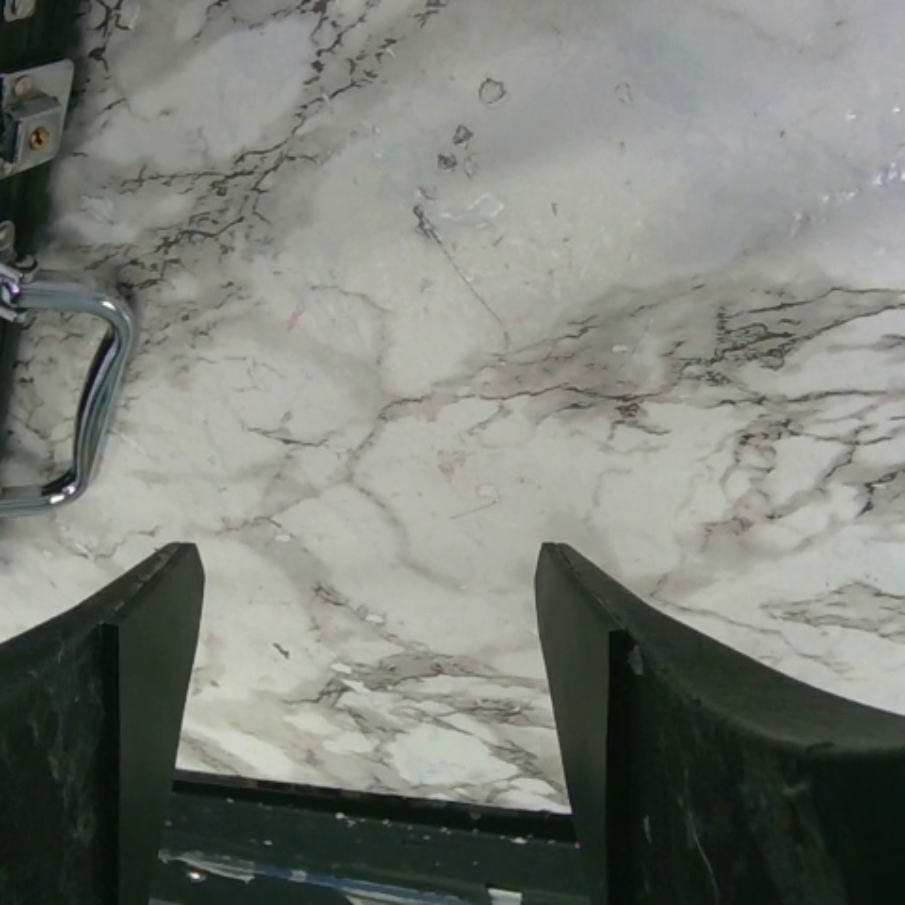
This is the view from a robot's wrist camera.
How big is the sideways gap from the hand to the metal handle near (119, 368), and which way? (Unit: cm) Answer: 8.3 centimetres to the left
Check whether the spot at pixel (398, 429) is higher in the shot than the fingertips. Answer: yes
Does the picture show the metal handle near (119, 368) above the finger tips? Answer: yes
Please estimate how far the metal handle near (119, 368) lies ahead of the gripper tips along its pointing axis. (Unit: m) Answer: approximately 0.105 metres
